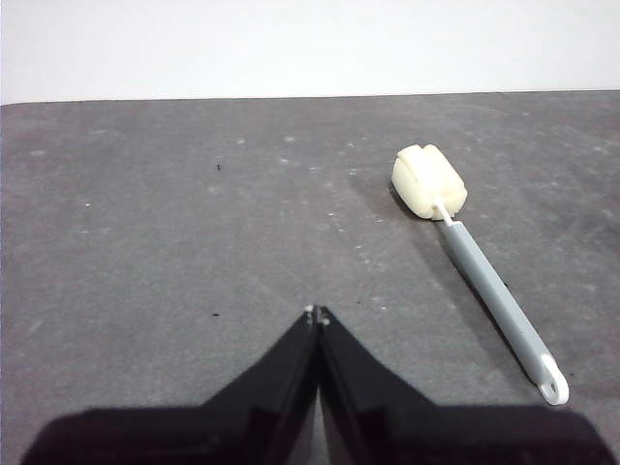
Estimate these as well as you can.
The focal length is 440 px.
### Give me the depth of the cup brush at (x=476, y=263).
Around 32.6 cm

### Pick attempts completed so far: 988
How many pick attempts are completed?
So far, 988 pick attempts have been completed.

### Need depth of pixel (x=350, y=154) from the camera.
Around 55.0 cm

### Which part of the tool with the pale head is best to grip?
Handle

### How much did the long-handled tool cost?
I can't tell its price from the photo.

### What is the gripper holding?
The gripper isn't holding anything.

